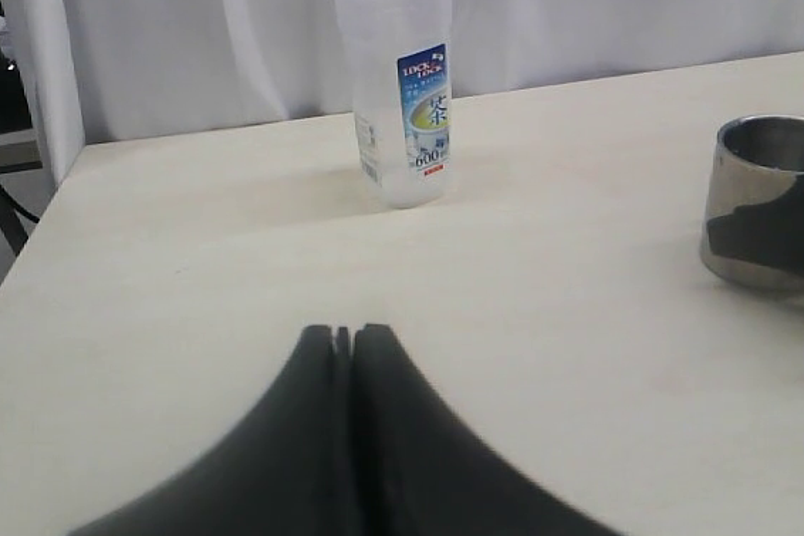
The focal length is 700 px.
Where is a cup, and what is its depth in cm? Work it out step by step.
Location: (764, 154)
Opposite edges: (757, 117), (757, 289)
Apparent span = 289 - 117 = 172 px
Physical span: about 10.1 cm
Distance from the camera = focal length * physical span / apparent span = 700 * 10.1 / 172 = 41.1 cm
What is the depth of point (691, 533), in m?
0.29
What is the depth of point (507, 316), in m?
0.41
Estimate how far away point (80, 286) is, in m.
0.49
